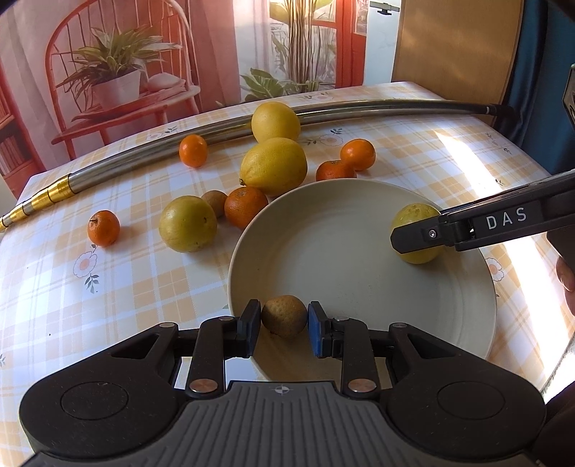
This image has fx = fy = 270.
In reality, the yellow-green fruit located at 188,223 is 2 inches wide.
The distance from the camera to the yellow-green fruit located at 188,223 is 7 inches.
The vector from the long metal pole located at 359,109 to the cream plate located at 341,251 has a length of 10 inches.
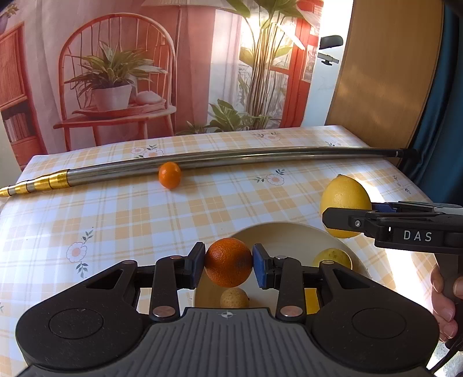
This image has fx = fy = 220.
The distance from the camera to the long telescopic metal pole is 14 inches.
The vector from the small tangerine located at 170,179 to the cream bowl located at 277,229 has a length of 6 inches.
